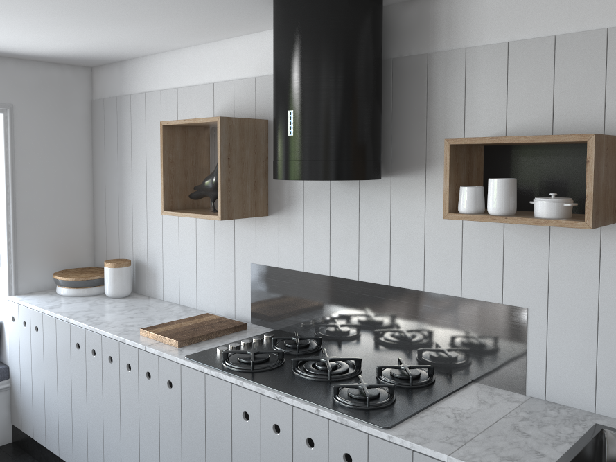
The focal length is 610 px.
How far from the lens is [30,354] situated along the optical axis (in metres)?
3.41

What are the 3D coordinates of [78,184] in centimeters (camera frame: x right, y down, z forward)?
(-147, -30, 385)

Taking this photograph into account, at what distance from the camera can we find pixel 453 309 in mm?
2286

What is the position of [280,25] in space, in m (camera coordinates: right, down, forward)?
(-0.10, -0.75, 2.18)

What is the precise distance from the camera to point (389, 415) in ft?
6.38

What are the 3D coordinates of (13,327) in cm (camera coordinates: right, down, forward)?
(-172, 56, 354)

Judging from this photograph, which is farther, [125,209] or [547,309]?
[125,209]

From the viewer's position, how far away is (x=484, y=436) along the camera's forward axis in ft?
5.99

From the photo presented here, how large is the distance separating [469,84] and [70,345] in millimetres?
2279

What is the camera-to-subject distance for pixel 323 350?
245cm

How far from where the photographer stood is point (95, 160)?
3.87 metres

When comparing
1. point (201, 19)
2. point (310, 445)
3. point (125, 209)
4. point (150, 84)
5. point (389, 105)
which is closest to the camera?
point (389, 105)

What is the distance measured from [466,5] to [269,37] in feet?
3.21

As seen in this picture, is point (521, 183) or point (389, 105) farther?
point (389, 105)

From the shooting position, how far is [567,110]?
6.44 ft

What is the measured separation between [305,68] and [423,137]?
52 cm

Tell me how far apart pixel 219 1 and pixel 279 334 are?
1.46 meters

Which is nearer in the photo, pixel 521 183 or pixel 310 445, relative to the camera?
pixel 521 183

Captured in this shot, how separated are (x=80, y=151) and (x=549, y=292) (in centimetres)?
295

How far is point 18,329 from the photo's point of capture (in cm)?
350

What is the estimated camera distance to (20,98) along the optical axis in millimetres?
3518

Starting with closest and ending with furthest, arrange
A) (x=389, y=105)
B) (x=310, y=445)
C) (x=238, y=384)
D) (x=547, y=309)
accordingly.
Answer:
(x=547, y=309)
(x=238, y=384)
(x=389, y=105)
(x=310, y=445)

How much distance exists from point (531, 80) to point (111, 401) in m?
2.25
